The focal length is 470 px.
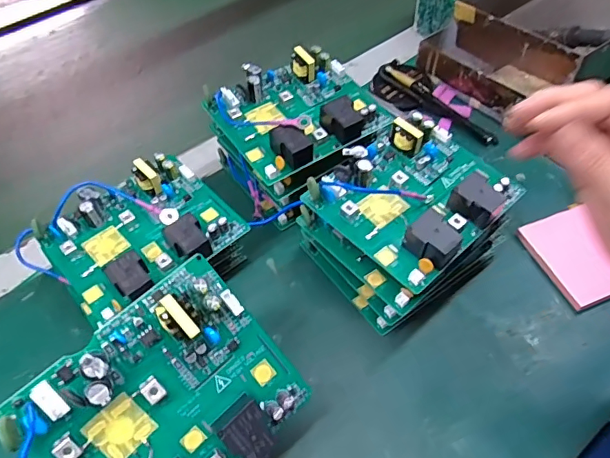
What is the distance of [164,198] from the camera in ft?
1.300

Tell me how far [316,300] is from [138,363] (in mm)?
171

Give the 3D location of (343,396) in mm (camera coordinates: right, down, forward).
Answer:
(29, 124, 341)

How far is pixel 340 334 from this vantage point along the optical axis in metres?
0.375

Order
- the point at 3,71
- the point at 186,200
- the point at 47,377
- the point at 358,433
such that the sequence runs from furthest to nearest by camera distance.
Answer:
the point at 3,71
the point at 186,200
the point at 358,433
the point at 47,377

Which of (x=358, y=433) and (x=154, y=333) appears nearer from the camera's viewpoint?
(x=154, y=333)

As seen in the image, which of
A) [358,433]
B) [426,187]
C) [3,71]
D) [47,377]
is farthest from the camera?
[3,71]

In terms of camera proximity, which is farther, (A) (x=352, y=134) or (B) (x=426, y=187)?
(A) (x=352, y=134)

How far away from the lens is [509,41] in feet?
1.641

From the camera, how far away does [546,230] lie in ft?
1.291

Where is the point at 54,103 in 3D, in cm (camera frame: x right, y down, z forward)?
(-30.4, -15.0, 59.4)

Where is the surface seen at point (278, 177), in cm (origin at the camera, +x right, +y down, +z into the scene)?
(-2.1, -4.0, 38.4)

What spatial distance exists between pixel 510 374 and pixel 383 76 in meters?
0.351

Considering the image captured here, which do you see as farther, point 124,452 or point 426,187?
point 426,187

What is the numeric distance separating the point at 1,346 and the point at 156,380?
0.204 m

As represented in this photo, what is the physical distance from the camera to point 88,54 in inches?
25.65

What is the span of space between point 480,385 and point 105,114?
50.9 centimetres

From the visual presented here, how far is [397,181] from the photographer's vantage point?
355mm

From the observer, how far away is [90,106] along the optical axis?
0.591 m

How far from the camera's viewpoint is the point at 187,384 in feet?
0.876

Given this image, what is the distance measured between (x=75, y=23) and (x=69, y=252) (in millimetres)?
470

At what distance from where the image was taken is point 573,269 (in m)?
0.372

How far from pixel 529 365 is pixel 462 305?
0.217 feet
